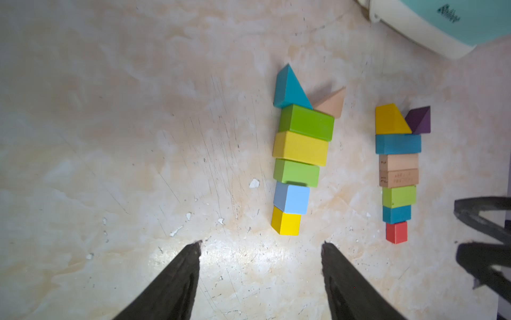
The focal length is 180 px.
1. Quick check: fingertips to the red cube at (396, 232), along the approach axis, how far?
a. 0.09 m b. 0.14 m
b.
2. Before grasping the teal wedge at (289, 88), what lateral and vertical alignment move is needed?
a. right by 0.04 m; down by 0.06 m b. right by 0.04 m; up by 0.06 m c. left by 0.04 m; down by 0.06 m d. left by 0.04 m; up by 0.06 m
b.
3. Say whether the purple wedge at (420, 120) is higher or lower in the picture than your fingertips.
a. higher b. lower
a.
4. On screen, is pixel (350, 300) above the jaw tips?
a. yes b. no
b.
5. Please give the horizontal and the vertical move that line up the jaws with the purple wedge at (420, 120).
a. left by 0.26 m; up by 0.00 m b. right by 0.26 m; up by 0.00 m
b.
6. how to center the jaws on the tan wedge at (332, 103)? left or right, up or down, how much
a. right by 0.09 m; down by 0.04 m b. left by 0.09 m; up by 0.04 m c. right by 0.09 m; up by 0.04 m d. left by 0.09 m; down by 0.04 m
c.
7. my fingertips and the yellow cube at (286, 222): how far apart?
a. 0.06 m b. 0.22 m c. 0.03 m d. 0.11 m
d.
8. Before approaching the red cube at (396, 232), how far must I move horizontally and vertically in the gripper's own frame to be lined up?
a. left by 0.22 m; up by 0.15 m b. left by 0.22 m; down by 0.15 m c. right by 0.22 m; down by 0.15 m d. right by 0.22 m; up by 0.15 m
c.
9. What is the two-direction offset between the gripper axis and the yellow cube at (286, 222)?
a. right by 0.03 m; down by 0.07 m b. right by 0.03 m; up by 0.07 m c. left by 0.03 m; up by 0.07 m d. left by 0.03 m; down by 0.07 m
a.
